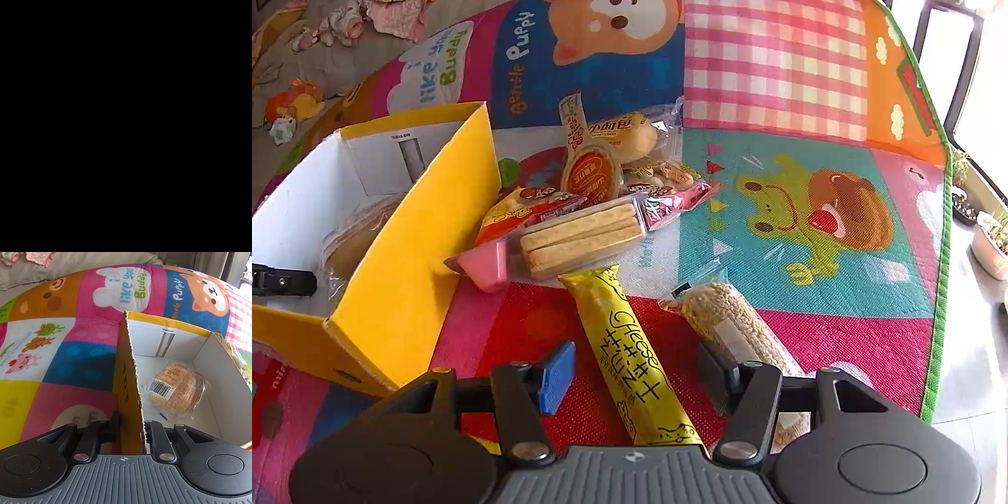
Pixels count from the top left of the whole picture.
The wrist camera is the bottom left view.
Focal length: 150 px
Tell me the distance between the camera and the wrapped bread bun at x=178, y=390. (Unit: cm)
The camera is 16.4cm from the wrapped bread bun at x=178, y=390.
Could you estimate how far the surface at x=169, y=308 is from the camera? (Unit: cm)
Roughly 30.2cm.
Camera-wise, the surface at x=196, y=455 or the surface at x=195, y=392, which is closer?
The surface at x=196, y=455 is nearer the lens.
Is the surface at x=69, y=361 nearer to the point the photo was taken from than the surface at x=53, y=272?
yes
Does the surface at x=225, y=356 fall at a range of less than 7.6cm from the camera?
no
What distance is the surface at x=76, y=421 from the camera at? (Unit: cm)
15.3cm from the camera.
